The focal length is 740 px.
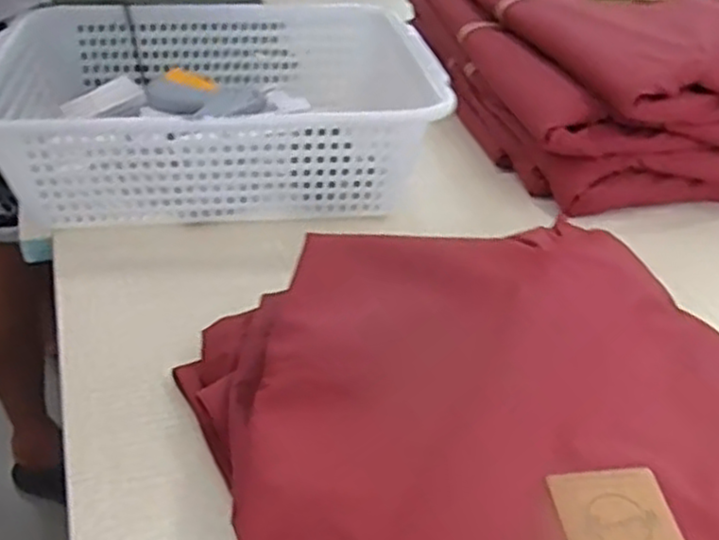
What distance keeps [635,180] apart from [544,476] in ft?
1.484

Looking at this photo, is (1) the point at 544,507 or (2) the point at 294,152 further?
(2) the point at 294,152

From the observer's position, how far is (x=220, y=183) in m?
0.662

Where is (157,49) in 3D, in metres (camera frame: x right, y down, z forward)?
(-0.230, -0.251, 0.852)

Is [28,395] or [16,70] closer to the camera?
[16,70]

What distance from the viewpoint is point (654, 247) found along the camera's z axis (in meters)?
0.745

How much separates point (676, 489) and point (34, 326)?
3.104 ft

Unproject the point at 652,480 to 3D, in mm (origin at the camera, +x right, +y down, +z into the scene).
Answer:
(156, 113, 397)

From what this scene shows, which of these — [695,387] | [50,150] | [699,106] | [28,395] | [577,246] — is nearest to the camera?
[695,387]

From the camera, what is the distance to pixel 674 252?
74.9cm

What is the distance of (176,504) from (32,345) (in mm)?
776

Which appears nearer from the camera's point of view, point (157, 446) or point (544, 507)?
point (544, 507)

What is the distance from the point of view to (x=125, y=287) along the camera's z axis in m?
0.629

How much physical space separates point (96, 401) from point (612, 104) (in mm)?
537

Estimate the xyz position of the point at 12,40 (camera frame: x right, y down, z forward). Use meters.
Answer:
(-0.353, -0.234, 0.758)

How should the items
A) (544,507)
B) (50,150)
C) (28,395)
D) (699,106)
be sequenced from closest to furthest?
(544,507) → (50,150) → (699,106) → (28,395)

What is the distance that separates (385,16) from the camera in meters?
0.866

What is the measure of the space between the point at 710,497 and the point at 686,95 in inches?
17.57

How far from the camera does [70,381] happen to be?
20.92 inches

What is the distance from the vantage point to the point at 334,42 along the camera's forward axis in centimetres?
88.4

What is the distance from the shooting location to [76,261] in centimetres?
64.4

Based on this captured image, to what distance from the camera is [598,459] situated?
1.330 ft

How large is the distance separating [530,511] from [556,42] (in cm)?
59.4
